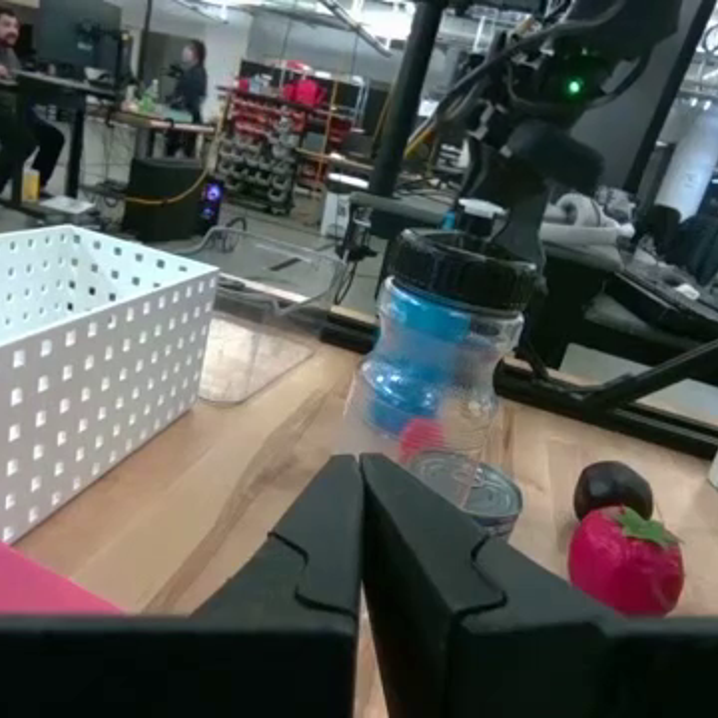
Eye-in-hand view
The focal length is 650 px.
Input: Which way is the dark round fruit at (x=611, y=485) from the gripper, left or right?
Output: right
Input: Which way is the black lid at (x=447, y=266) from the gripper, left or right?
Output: right
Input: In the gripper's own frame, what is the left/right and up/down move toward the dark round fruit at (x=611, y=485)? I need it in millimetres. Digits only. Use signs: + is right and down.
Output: [220, 192]
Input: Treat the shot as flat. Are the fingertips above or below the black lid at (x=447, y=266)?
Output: Below
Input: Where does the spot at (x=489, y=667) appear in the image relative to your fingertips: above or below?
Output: Below
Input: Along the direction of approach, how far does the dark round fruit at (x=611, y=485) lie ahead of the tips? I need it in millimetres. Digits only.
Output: 323
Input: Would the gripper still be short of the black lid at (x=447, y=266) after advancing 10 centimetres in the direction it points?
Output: Yes
